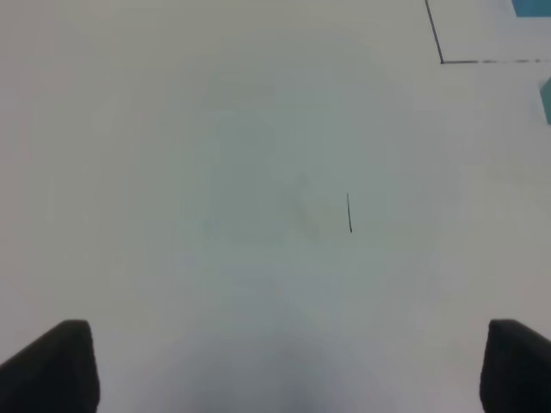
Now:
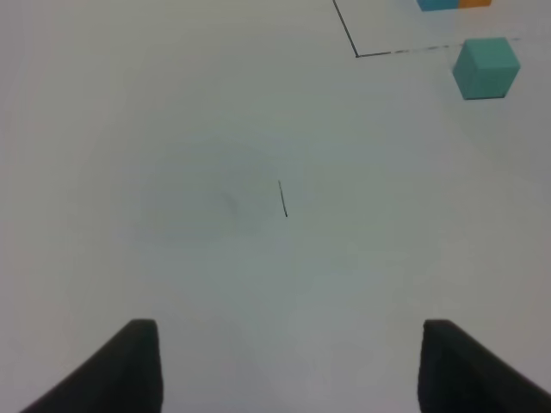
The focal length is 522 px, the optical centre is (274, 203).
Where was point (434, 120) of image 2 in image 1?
[514, 143]
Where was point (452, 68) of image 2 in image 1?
[540, 87]
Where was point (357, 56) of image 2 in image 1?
[442, 62]
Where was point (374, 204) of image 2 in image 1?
[440, 229]
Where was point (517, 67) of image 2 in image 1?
out of view
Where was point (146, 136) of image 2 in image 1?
[222, 130]
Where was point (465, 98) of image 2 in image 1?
[550, 123]
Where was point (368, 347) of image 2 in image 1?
[418, 375]
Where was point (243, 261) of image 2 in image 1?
[305, 273]
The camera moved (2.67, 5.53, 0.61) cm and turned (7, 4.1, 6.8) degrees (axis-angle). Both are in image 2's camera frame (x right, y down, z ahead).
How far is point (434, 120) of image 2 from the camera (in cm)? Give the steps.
In image 1: (514, 143)
Lens distortion: small
With the camera's turn undone = (514, 143) rotated by (-7, -4.1, -6.8) degrees = (464, 183)
Disparity in y = 183 - 120 = 63 px
Pixels from centre = 183 - 203 = -20 px
Depth = (focal length * move down - pixels from centre * move ahead) / disparity = (522 * 5.53 - (-20) * 0.61) / 63 = (2886.66 - (-12.2)) / 63 = 2898.86 / 63 = 46.0 cm
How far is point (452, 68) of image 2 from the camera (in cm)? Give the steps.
In image 1: (540, 87)
Lens distortion: small
With the camera's turn undone = (540, 87) rotated by (-7, -4.1, -6.8) degrees = (478, 128)
Disparity in y = 128 - 68 = 60 px
Pixels from centre = 128 - 203 = -75 px
Depth = (focal length * move down - pixels from centre * move ahead) / disparity = (522 * 5.53 - (-75) * 0.61) / 60 = (2886.66 - (-45.75)) / 60 = 2932.41 / 60 = 48.9 cm
